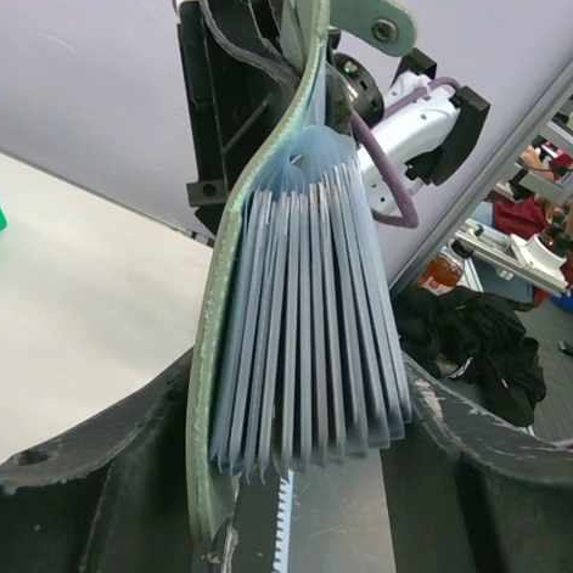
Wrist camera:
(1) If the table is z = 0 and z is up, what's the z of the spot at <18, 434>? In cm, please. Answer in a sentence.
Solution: Its height is 0.0 cm.
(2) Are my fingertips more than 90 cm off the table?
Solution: Nope.
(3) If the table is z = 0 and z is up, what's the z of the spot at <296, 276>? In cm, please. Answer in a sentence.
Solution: It's 44.7 cm up.
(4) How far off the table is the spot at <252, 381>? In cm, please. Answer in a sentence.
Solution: It's 43.4 cm up.
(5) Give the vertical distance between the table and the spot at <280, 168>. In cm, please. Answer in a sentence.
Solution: It's 45.5 cm up.
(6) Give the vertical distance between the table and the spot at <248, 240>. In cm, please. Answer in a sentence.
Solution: It's 44.6 cm up.
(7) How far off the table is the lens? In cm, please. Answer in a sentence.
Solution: The camera is at 50.1 cm.
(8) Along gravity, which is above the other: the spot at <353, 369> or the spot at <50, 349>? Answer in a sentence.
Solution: It's the spot at <353, 369>.
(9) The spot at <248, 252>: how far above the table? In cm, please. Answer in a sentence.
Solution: It's 44.5 cm up.
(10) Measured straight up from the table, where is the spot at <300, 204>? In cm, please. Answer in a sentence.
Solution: It's 45.3 cm up.
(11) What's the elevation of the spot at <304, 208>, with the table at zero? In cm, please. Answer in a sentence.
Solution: Its height is 45.3 cm.
